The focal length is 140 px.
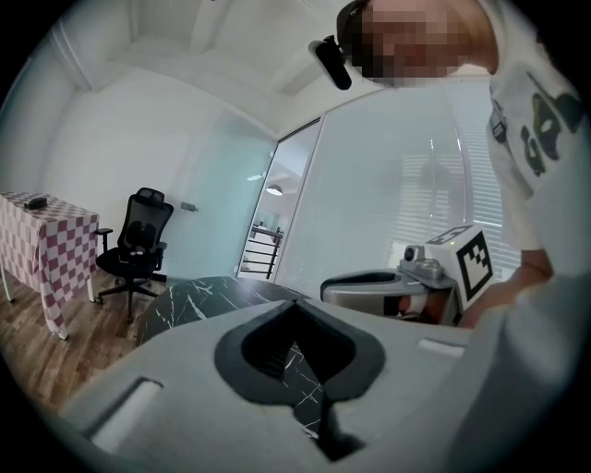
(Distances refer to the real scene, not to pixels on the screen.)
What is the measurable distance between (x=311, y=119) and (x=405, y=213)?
59.04 inches

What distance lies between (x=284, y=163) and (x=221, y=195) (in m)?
1.165

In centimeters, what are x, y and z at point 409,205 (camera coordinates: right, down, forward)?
(58.0, -14.5, 58.5)

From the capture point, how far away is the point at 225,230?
1.726 meters

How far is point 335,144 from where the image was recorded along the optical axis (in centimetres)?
102.3

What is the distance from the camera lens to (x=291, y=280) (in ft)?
3.484

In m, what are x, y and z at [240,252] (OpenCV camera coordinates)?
(-0.779, 0.267, 1.899)

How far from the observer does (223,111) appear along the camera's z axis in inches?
54.64

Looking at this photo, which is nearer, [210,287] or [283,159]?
[210,287]

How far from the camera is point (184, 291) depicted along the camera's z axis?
17.98 inches

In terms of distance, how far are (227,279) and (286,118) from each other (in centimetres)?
248.5

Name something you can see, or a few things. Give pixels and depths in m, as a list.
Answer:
- table [185, 305]: 0.385 m

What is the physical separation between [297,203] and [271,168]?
1.291 metres

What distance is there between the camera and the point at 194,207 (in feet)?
4.703

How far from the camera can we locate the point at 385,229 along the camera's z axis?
2.163 ft

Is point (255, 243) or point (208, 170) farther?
point (255, 243)

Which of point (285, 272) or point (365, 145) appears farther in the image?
point (285, 272)

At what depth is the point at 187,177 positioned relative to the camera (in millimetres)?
1345
